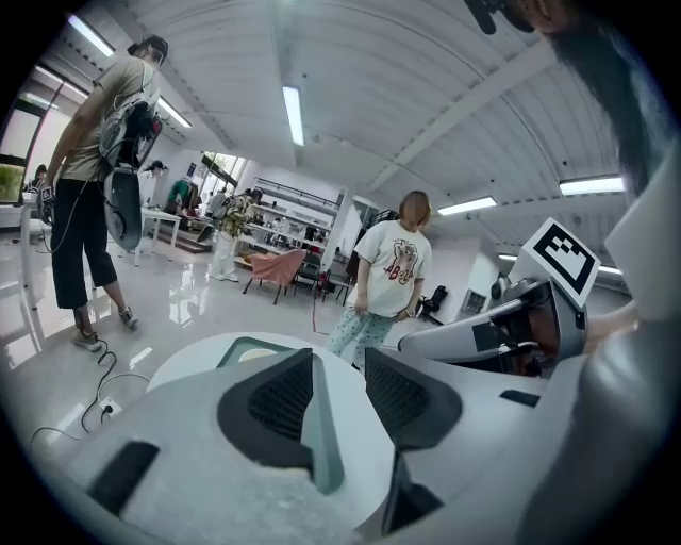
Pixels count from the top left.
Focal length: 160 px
Prompt: For the log: distance between the spot at pixel (484, 213) and the tray at (241, 346) in centimetres? Don't use digits.
Response: Four hundred eight centimetres

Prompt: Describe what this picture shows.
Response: A fisheye view past two dark gripper fingers shows a round white table with a greenish tray on it, in a bright white room where several people are standing among tables, shelves and chairs.

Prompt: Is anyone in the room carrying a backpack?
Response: Yes, the person standing on the left has a pack on their back.

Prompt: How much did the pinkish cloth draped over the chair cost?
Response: The photo can't tell its price.

Prompt: How far is it from the spot at pixel (416, 280) over to the spot at pixel (279, 162) in centimetres? Don't use digits.
Response: Four hundred thirty-three centimetres

